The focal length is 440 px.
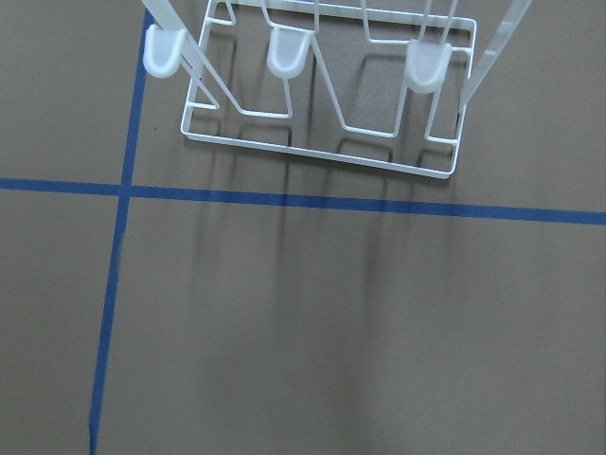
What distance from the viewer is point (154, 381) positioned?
36.0cm

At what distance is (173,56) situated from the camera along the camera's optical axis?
0.730 ft

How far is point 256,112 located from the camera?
0.37 meters

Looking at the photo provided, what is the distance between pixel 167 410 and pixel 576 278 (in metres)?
0.34

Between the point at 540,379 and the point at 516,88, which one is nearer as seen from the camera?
the point at 540,379

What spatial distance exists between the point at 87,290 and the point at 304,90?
25.3 cm

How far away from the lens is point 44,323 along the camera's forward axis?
0.38 metres

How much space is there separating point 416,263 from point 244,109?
19.4 centimetres

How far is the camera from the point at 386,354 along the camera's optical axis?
0.34m

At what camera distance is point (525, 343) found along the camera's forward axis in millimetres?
333

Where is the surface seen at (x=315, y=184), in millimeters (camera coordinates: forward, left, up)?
(365, -10, 35)

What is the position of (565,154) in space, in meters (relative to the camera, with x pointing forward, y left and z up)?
(0.347, -0.208, 0.057)

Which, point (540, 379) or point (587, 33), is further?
point (587, 33)

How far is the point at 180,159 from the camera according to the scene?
1.249 feet

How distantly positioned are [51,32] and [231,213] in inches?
9.81

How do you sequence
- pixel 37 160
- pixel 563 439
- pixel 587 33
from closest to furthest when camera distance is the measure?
pixel 563 439 < pixel 587 33 < pixel 37 160

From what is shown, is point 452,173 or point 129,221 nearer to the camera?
point 452,173

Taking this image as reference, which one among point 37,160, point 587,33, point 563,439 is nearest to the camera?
point 563,439

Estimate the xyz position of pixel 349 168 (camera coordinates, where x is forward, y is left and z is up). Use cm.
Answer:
(36.4, -3.8, 4.8)

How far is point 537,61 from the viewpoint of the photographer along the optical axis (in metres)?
0.36

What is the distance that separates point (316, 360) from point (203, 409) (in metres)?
0.10

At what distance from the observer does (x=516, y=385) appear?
1.084 ft

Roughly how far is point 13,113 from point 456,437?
472mm
